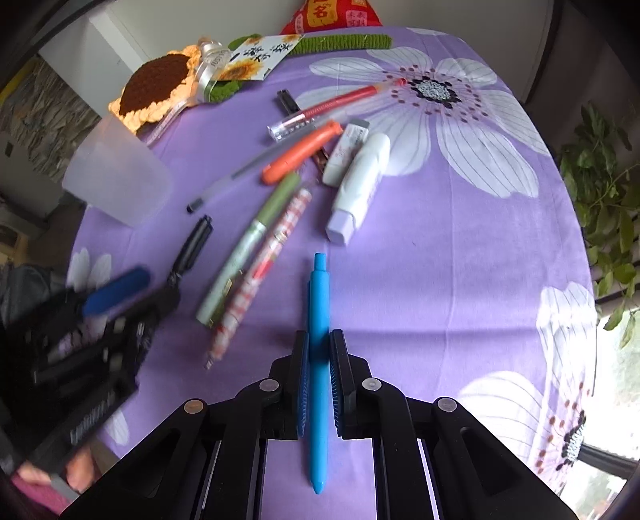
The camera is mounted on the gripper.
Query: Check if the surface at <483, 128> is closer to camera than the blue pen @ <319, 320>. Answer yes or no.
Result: no
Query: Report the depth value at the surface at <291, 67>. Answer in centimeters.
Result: 21.5
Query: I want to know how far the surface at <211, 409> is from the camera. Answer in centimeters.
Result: 6.9
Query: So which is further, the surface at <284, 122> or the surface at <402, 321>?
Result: surface at <284, 122>
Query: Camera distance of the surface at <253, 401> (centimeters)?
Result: 7.1
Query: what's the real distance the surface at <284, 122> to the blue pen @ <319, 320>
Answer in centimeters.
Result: 15.2
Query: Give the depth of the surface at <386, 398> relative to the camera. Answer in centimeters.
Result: 7.1
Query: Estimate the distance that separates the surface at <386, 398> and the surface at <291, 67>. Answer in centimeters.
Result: 32.3
